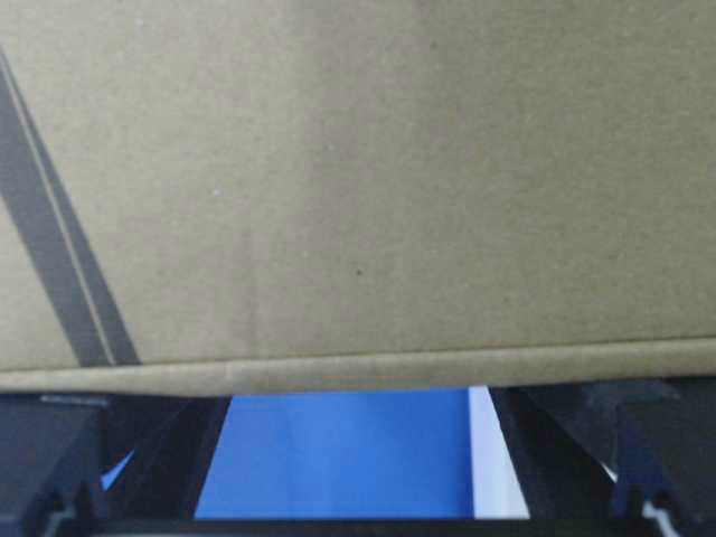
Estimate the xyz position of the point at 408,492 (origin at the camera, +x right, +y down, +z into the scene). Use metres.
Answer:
(0.024, 0.093, 0.316)

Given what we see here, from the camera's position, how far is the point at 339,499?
31.5 centimetres

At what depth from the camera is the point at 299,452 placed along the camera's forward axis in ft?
1.023

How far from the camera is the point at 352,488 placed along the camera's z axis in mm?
315

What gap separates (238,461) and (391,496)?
0.222ft

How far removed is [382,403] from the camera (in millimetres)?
312

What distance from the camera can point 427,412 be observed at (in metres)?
0.313

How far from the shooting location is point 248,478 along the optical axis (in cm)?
31.3

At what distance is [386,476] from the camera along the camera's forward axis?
12.38 inches

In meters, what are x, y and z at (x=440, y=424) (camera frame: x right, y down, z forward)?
(0.037, 0.063, 0.314)

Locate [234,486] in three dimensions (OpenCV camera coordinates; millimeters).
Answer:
(-51, 89, 314)

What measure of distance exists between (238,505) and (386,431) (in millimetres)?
72

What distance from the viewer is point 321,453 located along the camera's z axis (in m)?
0.312

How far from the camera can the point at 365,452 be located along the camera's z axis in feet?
1.029
